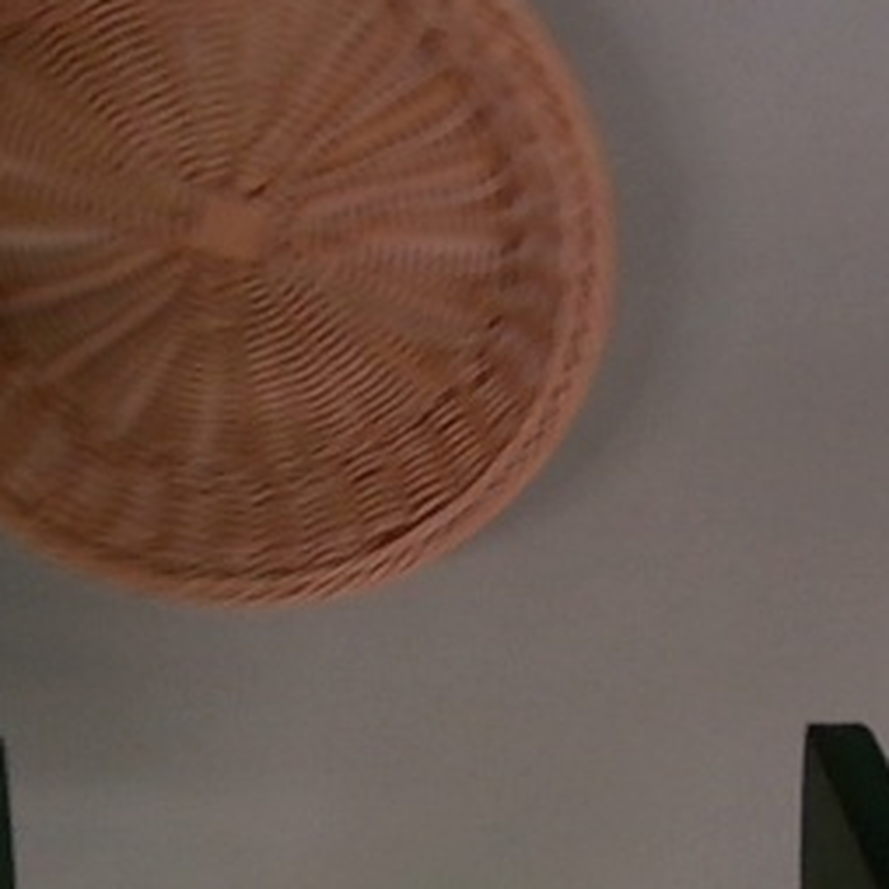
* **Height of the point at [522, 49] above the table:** 4.4 cm
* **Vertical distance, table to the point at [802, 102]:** 0.0 cm
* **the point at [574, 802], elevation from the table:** 0.0 cm
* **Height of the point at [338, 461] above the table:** 1.8 cm
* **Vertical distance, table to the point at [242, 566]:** 4.3 cm
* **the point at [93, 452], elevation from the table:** 2.0 cm
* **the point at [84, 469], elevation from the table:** 2.6 cm
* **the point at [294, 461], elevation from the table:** 1.5 cm
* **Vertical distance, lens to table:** 53.4 cm
